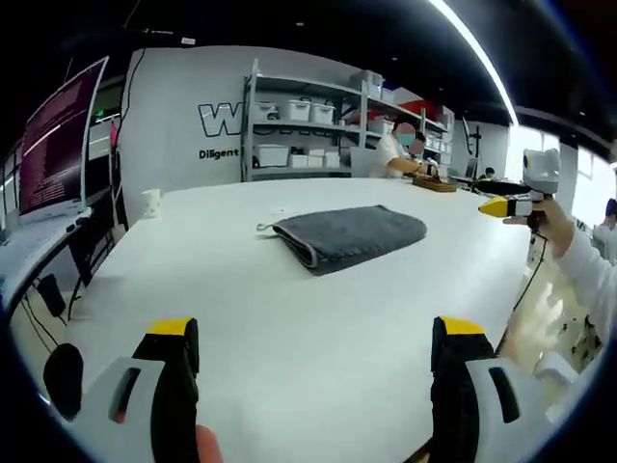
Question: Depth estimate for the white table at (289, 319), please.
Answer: 8.6 inches

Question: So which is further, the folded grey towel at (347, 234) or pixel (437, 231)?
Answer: pixel (437, 231)

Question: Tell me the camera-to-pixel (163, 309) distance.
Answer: 7.8 inches

